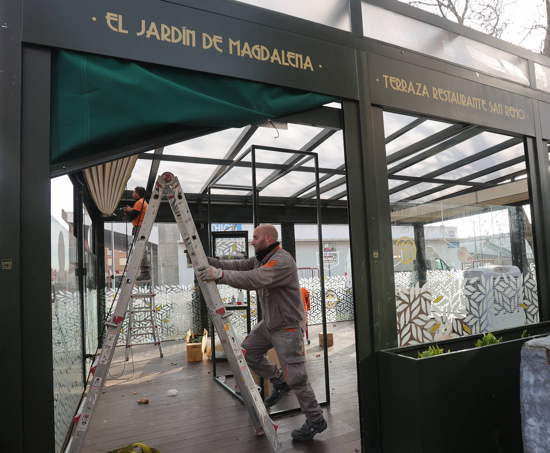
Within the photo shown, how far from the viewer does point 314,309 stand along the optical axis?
8938 mm

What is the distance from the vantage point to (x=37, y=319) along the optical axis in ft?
6.32

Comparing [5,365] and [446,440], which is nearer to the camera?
[5,365]

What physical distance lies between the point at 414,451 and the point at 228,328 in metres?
1.45

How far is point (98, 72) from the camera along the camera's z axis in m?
2.14

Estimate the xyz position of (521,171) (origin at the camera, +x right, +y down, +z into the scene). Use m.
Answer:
(2.83, -0.63, 4.25)

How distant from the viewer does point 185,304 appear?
7.65m

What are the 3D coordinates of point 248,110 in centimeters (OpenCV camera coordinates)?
(-18, -80, 255)

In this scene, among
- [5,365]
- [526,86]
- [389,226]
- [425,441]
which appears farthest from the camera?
[526,86]

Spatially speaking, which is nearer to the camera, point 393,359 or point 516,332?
point 393,359

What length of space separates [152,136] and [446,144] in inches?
123

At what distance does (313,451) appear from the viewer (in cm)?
291

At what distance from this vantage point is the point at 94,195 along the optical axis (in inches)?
194

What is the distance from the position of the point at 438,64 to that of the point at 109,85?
285cm

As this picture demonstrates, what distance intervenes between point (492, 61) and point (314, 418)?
12.7 ft

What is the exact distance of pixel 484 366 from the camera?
8.71 feet

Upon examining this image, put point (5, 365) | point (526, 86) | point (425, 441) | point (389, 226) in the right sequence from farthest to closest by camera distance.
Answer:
point (526, 86) > point (389, 226) > point (425, 441) > point (5, 365)

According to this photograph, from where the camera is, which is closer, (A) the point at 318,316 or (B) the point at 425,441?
(B) the point at 425,441

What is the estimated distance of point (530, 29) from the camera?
9.15 m

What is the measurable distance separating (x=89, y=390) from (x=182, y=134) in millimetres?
1650

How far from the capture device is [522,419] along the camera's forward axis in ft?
7.51

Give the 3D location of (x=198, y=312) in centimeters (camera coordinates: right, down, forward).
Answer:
(-158, 178, 769)

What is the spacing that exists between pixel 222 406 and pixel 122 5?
3645mm
